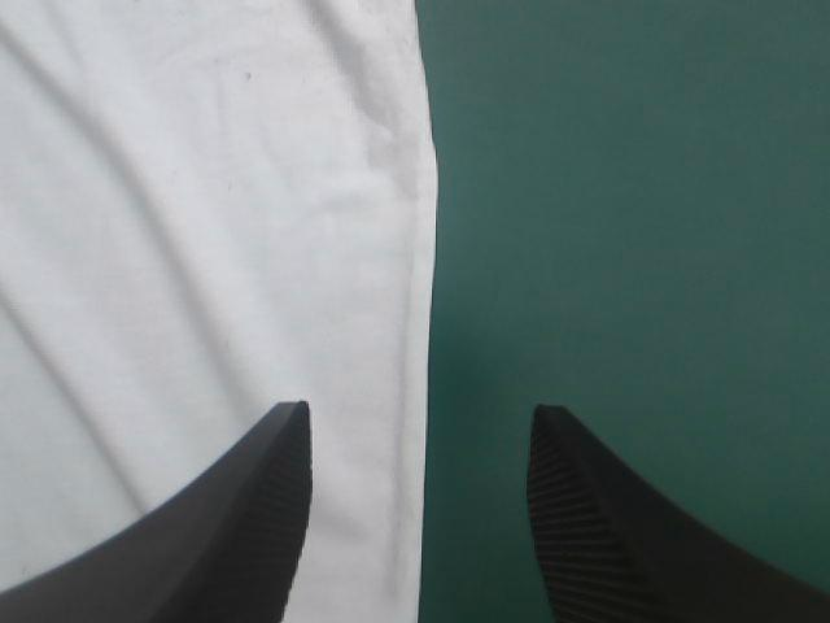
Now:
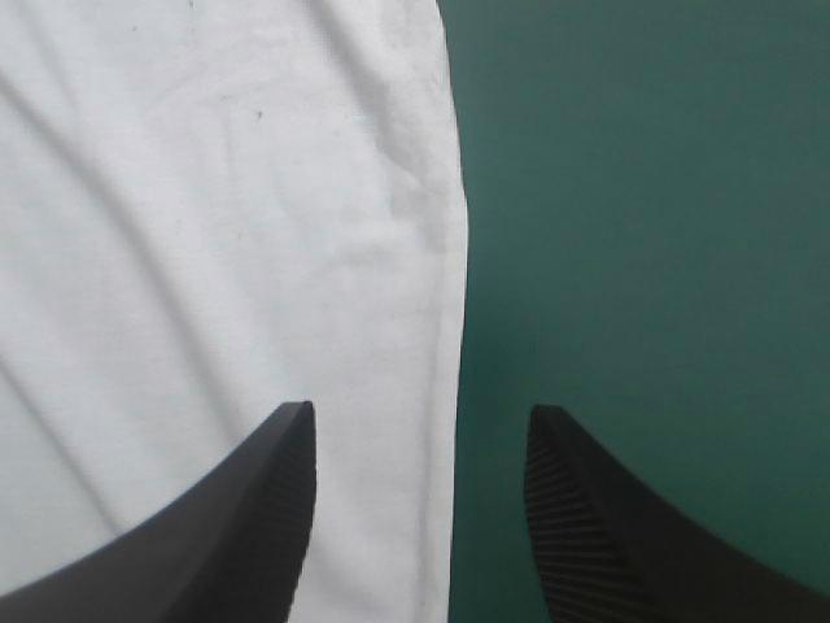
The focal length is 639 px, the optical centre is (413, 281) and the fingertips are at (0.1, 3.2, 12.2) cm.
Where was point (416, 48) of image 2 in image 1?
[389, 13]
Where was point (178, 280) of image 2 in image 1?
[173, 226]
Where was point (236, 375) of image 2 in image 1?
[227, 314]
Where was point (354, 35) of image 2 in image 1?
[334, 2]
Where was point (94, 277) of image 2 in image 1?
[96, 224]
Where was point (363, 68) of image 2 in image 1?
[342, 31]
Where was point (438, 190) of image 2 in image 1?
[410, 141]
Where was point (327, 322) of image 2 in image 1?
[309, 265]
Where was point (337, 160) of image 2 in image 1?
[319, 116]
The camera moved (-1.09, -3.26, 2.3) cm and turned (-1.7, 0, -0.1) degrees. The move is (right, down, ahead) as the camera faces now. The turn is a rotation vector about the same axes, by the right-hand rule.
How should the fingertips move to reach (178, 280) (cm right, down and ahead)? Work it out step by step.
Same point in image 1: (173, 226)
Lens distortion: small
With the camera's turn undone = (173, 226) rotated by (1.7, 0, 0.1) degrees = (172, 206)
Parallax in y = 206 - 280 = -74 px
Pixels from centre = 206 - 281 = -75 px
Depth = (focal length · move down - pixels from centre · move ahead) / parallax = (639 · (-3.26) - (-75) · 2.3) / (-74) = (-2083.14 - (-172.5)) / (-74) = -1910.64 / (-74) = 25.8 cm
Right of the camera = (x - centre x) · depth / focal length = (178 - 413) · 25.8 / 639 = -9.5 cm
Down from the camera = (y - centre y) · depth / focal length = (280 - 281) · 25.8 / 639 = 0.0 cm
From the fingertips = (right, down, depth) - fingertips = (-9.5, 0.0, 25.8) - (0.1, 3.2, 12.2) = (-9.6, -3.2, 13.6) cm
Is that point where the fingertips would close? no
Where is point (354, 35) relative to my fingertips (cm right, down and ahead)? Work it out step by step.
Same point in image 1: (334, 2)
Lens distortion: small
With the camera's turn undone = (334, 2) rotated by (1.7, 0, 0.1) degrees = (333, -21)
Parallax in y = -21 - 35 = -56 px
Pixels from centre = -21 - 281 = -302 px
Depth = (focal length · move down - pixels from centre · move ahead) / parallax = (639 · (-3.26) - (-302) · 2.3) / (-56) = (-2083.14 - (-694.6)) / (-56) = -1388.54 / (-56) = 24.8 cm
Right of the camera = (x - centre x) · depth / focal length = (354 - 413) · 24.8 / 639 = -2.3 cm
Down from the camera = (y - centre y) · depth / focal length = (35 - 281) · 24.8 / 639 = -9.5 cm
From the fingertips = (right, down, depth) - fingertips = (-2.3, -9.5, 24.8) - (0.1, 3.2, 12.2) = (-2.4, -12.7, 12.6) cm
Is that point where the fingertips would close? no
